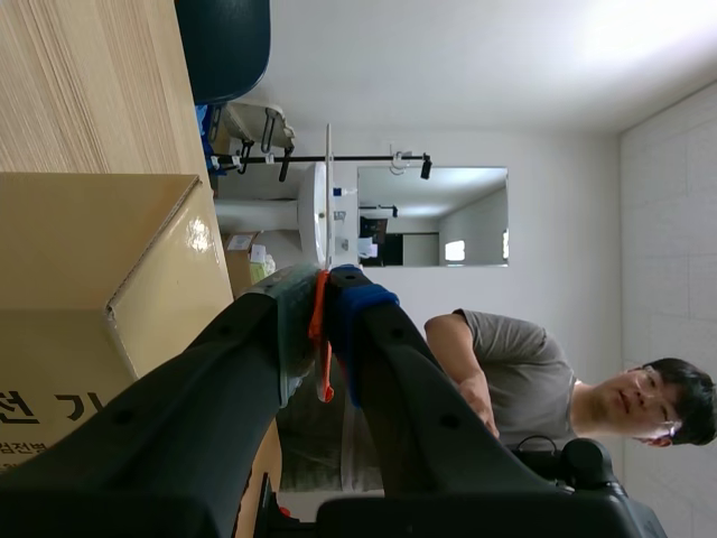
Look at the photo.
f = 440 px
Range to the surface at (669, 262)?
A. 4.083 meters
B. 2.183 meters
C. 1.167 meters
B.
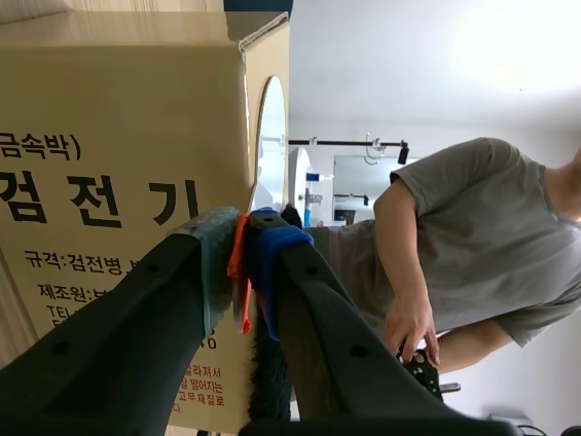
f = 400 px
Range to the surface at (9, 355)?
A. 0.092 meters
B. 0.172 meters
B.
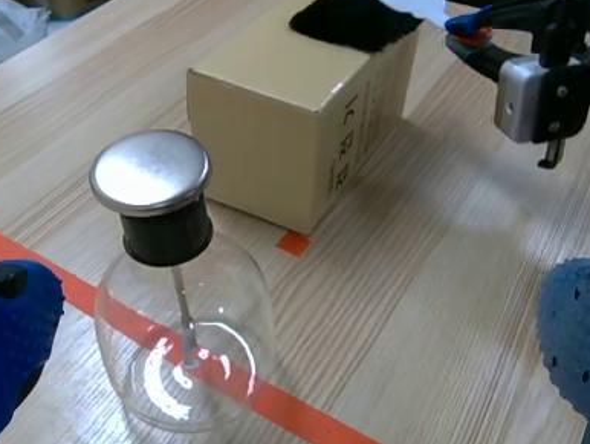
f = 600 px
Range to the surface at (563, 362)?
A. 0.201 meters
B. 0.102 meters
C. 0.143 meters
B.
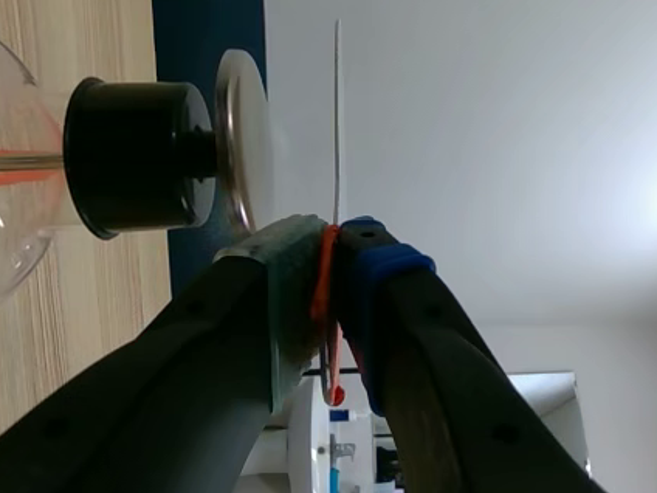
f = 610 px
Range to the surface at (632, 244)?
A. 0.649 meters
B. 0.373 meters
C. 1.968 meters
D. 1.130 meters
C.
